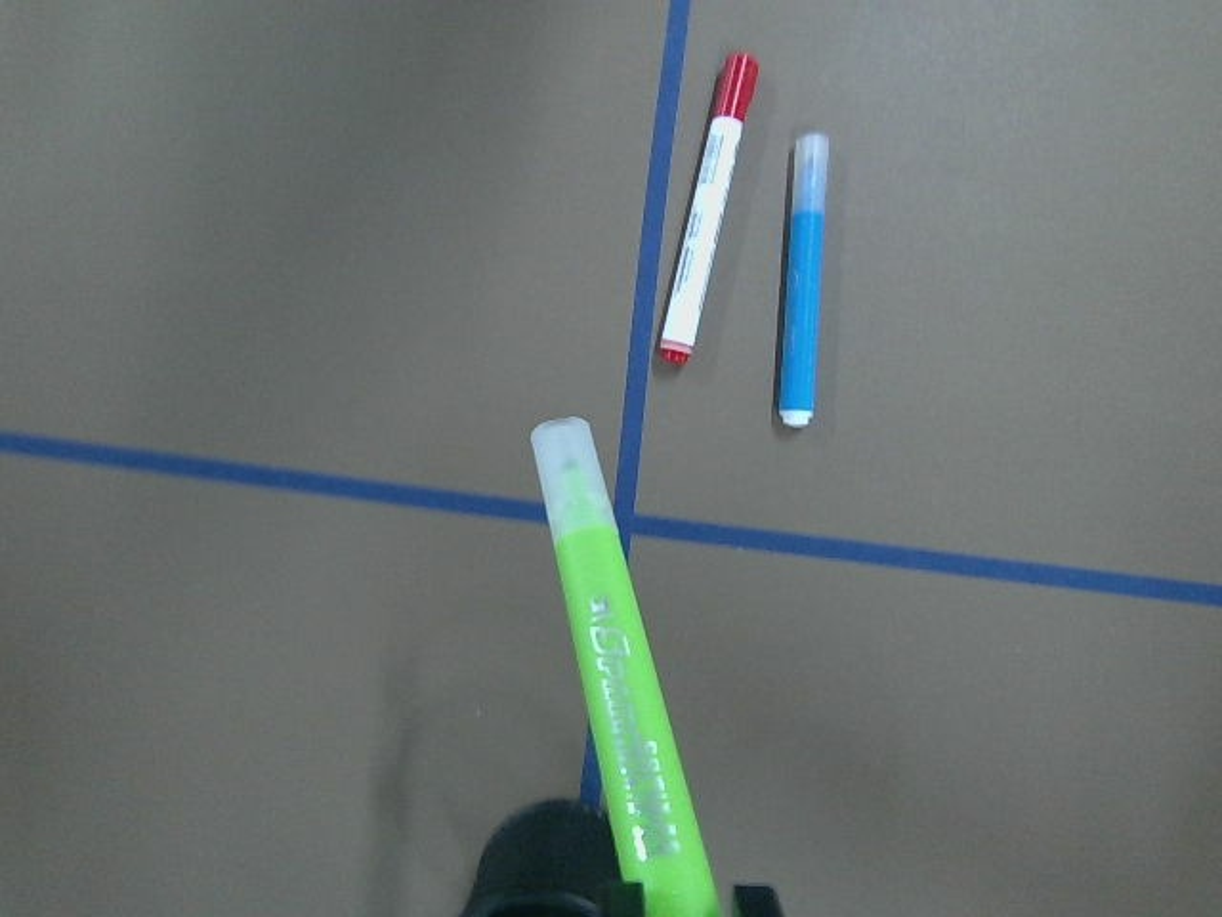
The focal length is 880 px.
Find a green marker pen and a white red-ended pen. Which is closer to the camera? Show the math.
Green marker pen: at (659, 849), depth ≈ 16.6 cm
White red-ended pen: at (739, 75), depth ≈ 41.2 cm
Comparison: 16.6 < 41.2
Closer: green marker pen
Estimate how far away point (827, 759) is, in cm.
41.3
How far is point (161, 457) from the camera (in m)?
0.430
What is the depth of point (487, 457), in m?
0.424
